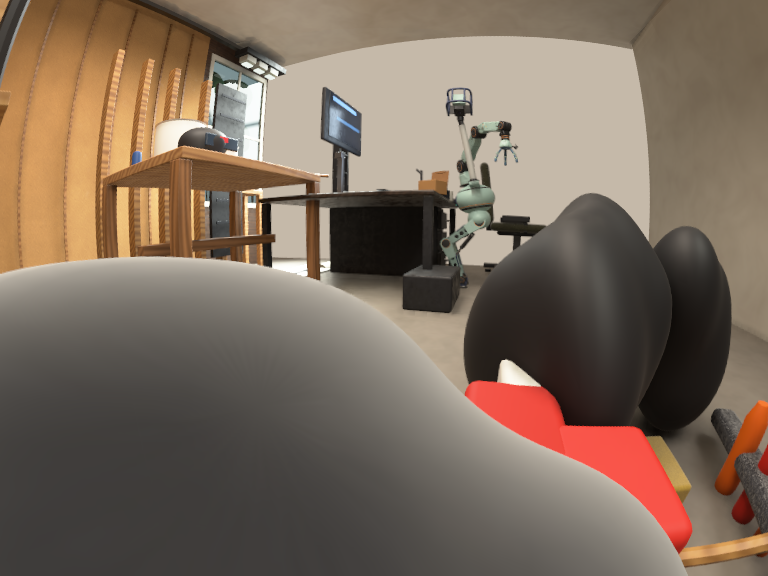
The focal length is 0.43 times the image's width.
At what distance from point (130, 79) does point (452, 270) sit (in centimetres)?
347.6

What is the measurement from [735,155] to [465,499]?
116.52 inches

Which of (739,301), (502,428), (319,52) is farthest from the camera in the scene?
(319,52)

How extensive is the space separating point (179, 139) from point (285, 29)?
273.8 centimetres

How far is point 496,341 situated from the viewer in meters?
0.53

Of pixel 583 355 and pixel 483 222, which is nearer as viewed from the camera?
pixel 583 355

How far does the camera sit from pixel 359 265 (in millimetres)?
3408

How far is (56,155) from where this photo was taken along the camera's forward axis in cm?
159.5

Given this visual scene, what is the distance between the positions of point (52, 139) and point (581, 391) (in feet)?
11.26

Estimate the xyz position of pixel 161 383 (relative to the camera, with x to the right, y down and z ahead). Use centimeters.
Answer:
(-4.5, 1.9, 5.4)

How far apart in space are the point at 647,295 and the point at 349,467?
56.2 centimetres

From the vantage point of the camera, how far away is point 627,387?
32.6cm

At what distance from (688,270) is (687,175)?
2858mm

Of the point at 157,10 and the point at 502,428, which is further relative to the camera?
the point at 157,10

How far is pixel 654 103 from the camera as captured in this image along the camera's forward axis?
7.736 feet

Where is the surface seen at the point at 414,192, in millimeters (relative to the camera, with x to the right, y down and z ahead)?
(196, -613, 2061)

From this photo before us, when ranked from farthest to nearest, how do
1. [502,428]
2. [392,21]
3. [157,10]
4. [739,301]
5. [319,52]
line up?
[319,52] > [392,21] > [157,10] > [739,301] > [502,428]

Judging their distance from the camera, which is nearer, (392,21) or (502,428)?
(502,428)

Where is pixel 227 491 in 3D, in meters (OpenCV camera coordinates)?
(-0.027, 0.036, 0.046)

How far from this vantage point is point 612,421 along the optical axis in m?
0.32

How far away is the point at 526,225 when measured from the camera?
3.00 m

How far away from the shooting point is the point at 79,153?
5.935 feet

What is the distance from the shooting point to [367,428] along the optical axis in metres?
0.08
